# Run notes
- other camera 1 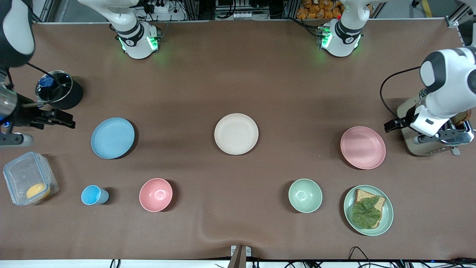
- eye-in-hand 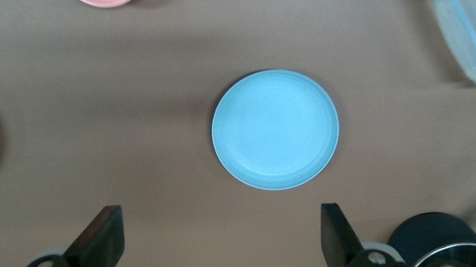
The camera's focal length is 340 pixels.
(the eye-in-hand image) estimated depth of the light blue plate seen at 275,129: 55.3 cm
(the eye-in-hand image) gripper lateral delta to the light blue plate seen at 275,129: Right 6.4 cm
